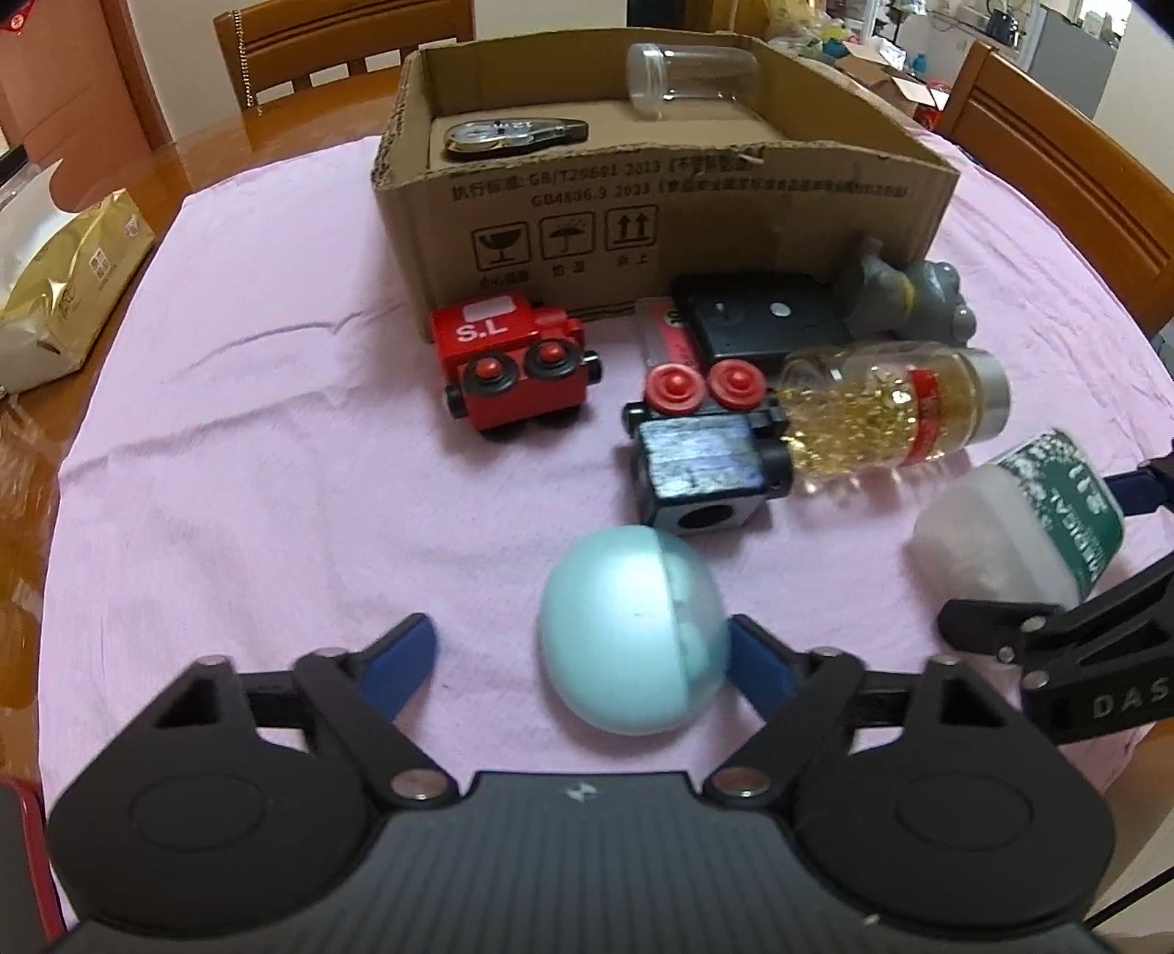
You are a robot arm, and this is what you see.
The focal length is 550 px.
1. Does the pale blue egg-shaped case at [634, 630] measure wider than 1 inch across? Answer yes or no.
Yes.
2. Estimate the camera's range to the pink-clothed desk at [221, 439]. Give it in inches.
Around 7.4 inches.
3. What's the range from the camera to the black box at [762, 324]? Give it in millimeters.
The camera is 192 millimeters from the black box at [762, 324].
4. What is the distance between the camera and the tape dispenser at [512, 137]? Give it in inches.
The depth is 10.4 inches.
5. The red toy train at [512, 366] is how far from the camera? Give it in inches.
Its depth is about 6.7 inches.
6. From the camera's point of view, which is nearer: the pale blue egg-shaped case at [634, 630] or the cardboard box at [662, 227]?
Closer: the pale blue egg-shaped case
